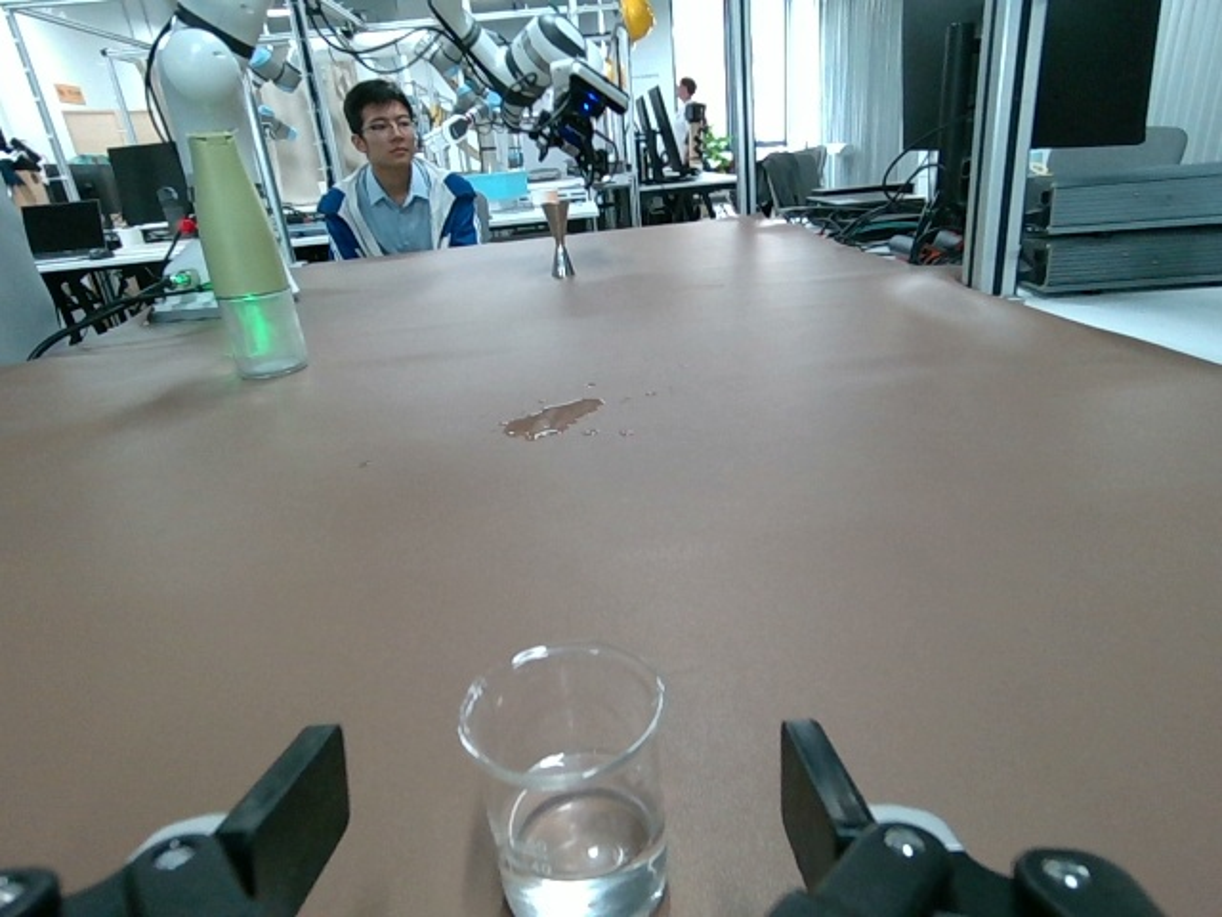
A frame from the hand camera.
1. Need the tall olive-green bottle at pixel (243, 262)'s length.
around 9.1 inches
2. So which is further, the small wet spill at pixel (541, 425) or the jigger at pixel (558, 209)?
The jigger is deeper.
3. Please identify which of the blue jacket at pixel (451, 199) and the cup at pixel (558, 725) is nearest the camera.
The cup sits closer.
4. please estimate depth for the tall olive-green bottle at pixel (243, 262)
28.1 inches or so.
